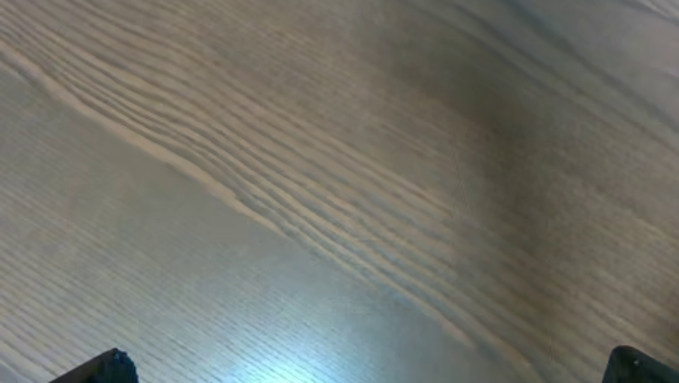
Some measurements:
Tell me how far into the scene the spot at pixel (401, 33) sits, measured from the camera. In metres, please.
approximately 0.372 metres
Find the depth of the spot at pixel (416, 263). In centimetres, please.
approximately 35.0 centimetres
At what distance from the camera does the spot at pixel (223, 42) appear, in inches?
approximately 14.9 inches
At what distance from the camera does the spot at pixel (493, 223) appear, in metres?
approximately 0.350 metres
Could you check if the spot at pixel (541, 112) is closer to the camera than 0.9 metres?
yes
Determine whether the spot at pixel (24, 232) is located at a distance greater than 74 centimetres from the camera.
no
